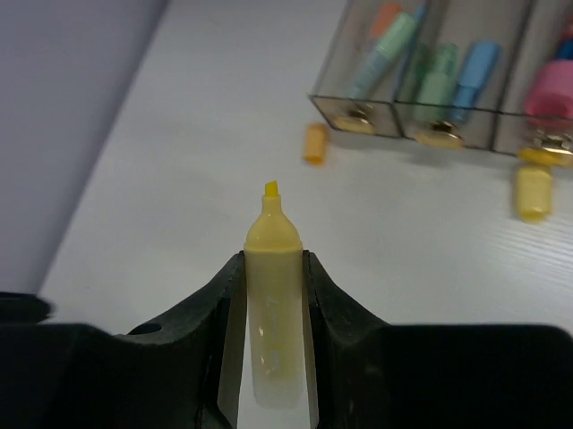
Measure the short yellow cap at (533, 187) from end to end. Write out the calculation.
Physical size: about 4.6 cm
Endpoints: (533, 164), (533, 222)
Apparent size = 222 - 164 = 58 px
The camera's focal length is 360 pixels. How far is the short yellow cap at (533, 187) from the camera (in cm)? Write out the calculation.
Distance = focal length * physical size / apparent size = 360 * 4.6 / 58 = 28.6 cm
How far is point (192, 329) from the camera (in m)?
0.071
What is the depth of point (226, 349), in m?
0.090
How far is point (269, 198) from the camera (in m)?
0.143
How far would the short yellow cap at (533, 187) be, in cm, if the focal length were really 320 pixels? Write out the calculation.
Distance = focal length * physical size / apparent size = 320 * 4.6 / 58 = 25.4 cm
